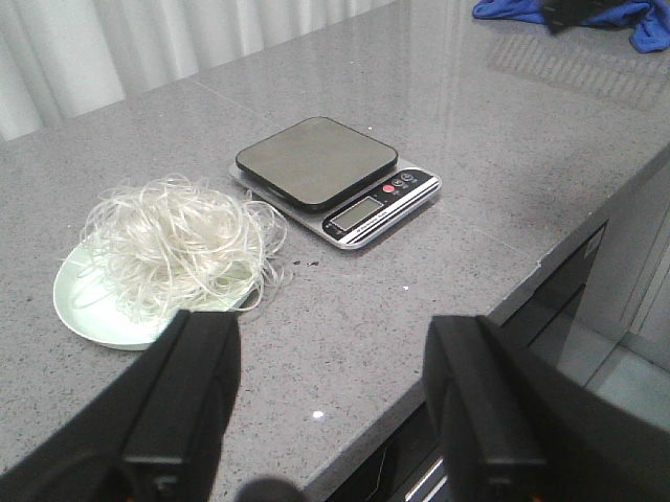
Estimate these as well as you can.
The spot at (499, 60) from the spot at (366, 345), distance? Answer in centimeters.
59.8 cm
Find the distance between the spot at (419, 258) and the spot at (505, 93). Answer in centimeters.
37.0 cm
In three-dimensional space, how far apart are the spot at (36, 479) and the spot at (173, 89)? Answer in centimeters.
81.5 cm
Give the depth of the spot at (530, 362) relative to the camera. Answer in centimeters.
8.9 cm
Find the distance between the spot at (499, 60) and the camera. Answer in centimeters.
81.9 cm
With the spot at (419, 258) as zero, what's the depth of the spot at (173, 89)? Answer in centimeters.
33.5 cm
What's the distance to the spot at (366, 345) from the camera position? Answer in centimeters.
40.3 cm
